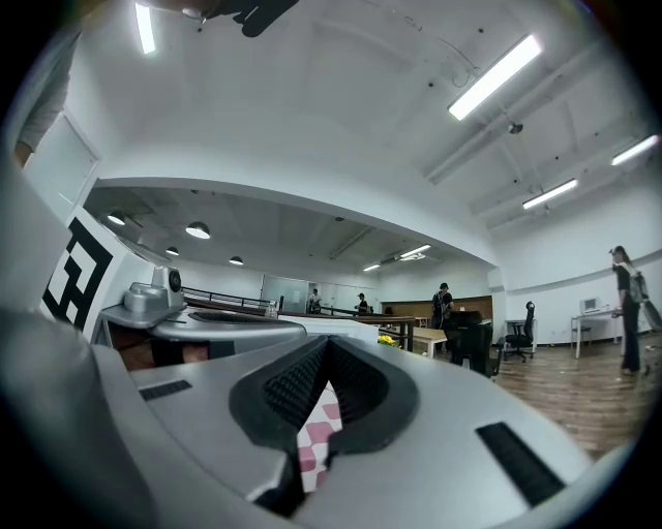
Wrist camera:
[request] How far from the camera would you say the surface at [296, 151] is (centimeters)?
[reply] 165.3 cm.
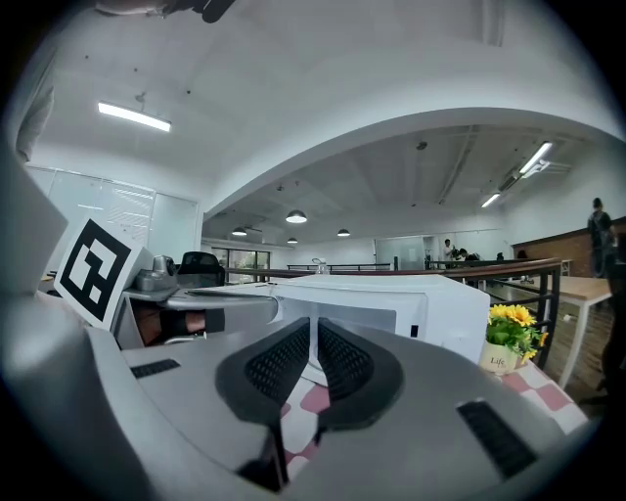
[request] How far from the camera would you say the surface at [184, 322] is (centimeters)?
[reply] 7.6 cm.
